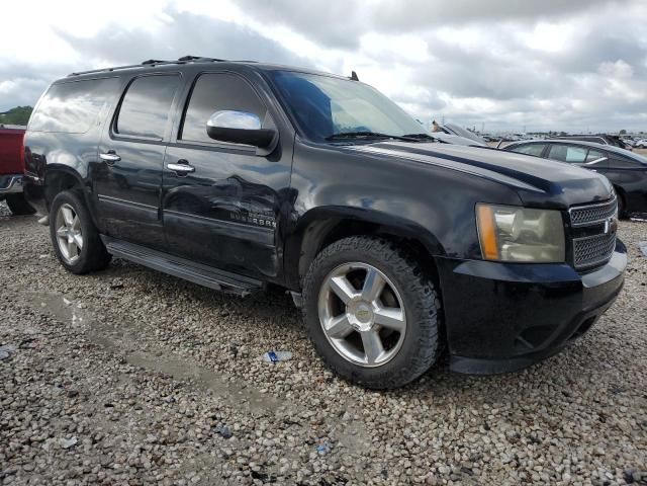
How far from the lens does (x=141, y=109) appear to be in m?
3.94

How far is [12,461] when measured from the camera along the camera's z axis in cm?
208

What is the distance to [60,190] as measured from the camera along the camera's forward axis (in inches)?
190

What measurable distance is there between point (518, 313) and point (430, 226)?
0.56m

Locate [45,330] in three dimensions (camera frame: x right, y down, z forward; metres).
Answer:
(-1.91, 0.60, 3.43)

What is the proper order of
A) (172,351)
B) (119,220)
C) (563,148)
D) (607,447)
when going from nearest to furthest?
(607,447) < (172,351) < (119,220) < (563,148)

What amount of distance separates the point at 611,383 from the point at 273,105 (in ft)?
8.52

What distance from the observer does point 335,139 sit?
9.93 ft

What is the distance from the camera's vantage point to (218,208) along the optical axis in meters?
3.22

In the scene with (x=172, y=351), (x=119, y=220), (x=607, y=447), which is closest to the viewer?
(x=607, y=447)

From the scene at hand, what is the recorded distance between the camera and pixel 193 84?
358cm

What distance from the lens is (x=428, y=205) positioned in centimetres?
240

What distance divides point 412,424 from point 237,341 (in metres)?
1.39

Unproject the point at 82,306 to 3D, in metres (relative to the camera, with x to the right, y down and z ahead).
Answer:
(-1.92, 0.50, 3.96)

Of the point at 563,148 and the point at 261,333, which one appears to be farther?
the point at 563,148

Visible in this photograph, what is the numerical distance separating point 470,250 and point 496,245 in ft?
0.39

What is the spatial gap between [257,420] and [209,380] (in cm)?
52

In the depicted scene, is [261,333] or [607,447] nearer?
[607,447]

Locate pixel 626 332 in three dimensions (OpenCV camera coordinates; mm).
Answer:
(2215, 655, 3648)

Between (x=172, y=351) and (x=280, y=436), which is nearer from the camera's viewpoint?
(x=280, y=436)

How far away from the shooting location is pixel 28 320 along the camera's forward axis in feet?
11.8

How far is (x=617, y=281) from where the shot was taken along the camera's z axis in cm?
264

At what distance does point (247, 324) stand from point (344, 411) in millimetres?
1299
